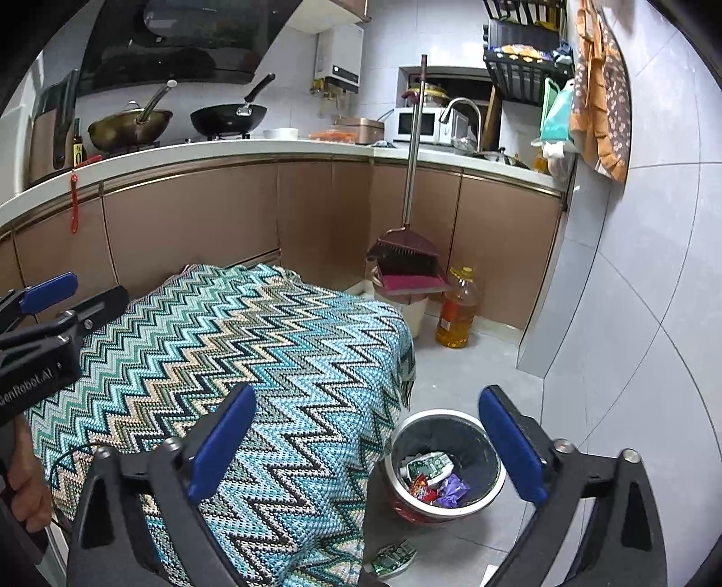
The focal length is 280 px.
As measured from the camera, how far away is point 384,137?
1644mm

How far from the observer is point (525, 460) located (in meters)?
0.070

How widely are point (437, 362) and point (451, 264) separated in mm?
465

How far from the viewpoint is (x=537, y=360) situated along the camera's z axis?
1012mm

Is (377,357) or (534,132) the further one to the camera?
(534,132)

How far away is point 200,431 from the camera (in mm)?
74

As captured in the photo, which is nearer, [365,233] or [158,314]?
[158,314]

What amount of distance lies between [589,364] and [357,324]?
2.135 feet

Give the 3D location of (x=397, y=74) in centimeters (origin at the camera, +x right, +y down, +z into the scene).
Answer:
(20.4, -159.9, 140.3)

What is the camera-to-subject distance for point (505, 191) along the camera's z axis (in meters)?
0.981

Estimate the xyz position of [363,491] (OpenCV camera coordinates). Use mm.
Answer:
(-5, 211, 270)

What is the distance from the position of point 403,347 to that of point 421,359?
65.8 cm

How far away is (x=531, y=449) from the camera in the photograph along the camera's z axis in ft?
0.226

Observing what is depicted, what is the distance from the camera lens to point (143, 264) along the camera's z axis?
523 mm

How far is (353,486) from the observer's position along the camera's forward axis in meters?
0.261

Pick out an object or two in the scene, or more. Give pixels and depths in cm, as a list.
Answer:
- red wrapper (420, 486): 50.6 cm
- zigzag blanket (280, 361): 37.4 cm
- green-and-white wrapper (429, 465): 56.1 cm

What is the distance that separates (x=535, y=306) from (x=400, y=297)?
2.093 ft

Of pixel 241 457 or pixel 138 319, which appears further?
pixel 138 319
